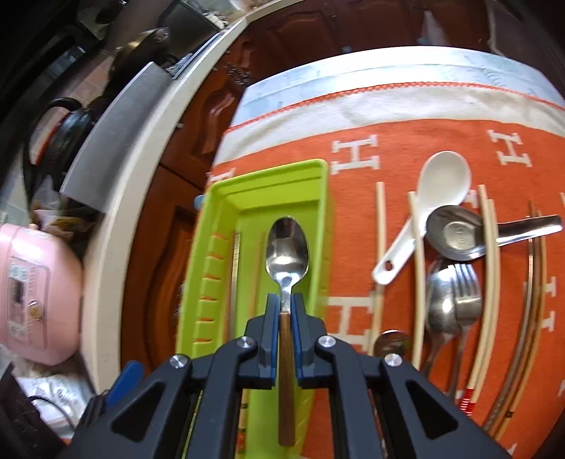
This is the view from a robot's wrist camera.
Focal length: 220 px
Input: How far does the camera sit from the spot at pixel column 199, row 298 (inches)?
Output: 7.0 in from the camera.
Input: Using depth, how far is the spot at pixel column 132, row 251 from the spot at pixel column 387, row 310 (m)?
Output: I'd say 0.311 m.
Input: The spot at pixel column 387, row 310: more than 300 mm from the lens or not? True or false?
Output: false
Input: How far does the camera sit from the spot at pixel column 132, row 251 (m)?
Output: Roughly 0.252 m from the viewpoint.
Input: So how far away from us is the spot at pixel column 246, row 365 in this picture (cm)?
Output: Roughly 7.1 cm from the viewpoint.
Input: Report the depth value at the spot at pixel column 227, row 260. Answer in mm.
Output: Looks like 209 mm.
